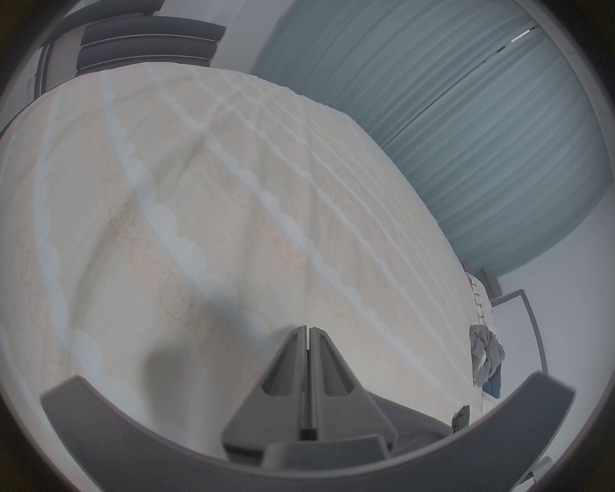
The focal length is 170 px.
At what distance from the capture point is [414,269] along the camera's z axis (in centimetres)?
27.3

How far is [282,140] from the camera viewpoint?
8.26 inches

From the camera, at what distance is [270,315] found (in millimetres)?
100

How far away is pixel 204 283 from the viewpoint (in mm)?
85

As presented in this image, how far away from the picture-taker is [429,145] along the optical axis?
35.74 inches

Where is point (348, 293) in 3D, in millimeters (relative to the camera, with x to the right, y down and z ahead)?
(38, 44, 148)

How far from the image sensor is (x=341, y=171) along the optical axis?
27.1 cm

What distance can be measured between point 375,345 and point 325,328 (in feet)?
0.214

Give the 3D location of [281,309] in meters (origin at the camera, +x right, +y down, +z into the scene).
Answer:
(-0.017, 0.042, 0.106)

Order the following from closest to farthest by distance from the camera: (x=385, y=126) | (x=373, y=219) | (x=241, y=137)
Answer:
(x=241, y=137) → (x=373, y=219) → (x=385, y=126)

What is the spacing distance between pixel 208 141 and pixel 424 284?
39.7 centimetres

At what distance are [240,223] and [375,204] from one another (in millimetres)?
256

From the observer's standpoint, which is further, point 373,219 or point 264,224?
point 373,219

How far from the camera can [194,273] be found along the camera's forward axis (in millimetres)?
83

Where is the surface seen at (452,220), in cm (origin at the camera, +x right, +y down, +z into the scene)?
(119.3, -21.3, 108.3)

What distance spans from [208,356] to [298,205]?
140 millimetres

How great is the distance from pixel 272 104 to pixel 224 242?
0.335 m

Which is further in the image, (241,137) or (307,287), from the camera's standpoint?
(241,137)

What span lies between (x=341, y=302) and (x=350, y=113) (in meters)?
1.472

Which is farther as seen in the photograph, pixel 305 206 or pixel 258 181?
pixel 305 206

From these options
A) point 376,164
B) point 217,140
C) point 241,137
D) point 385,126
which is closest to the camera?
point 217,140

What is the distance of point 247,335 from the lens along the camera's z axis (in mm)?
86

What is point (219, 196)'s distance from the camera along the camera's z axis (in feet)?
0.372
